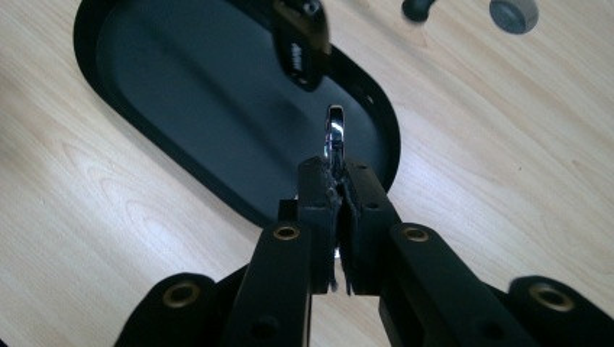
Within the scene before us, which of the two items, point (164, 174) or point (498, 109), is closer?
point (164, 174)

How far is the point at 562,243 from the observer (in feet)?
0.91

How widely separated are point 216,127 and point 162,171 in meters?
0.06

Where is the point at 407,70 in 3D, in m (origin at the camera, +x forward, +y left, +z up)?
(0.294, -0.095, 0.097)

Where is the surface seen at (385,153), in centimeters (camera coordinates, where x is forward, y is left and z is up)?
(27.8, -7.0, 1.7)

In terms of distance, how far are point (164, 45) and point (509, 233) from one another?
0.35m

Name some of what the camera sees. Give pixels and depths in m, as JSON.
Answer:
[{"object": "fob", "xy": [301, 44], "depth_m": 0.187}, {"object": "tray", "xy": [145, 80], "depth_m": 0.277}]

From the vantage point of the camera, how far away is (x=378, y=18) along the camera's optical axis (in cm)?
29.9

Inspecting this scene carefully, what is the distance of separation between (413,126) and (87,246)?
0.974 ft

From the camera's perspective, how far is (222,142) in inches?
10.73

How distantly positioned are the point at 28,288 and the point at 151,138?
0.503 ft

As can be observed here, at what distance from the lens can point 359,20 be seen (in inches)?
11.73

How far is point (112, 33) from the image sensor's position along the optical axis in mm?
281

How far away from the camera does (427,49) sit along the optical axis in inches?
11.71

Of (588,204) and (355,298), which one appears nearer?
(355,298)

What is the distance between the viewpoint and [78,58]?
25.1 cm

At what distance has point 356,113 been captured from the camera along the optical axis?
0.925 ft
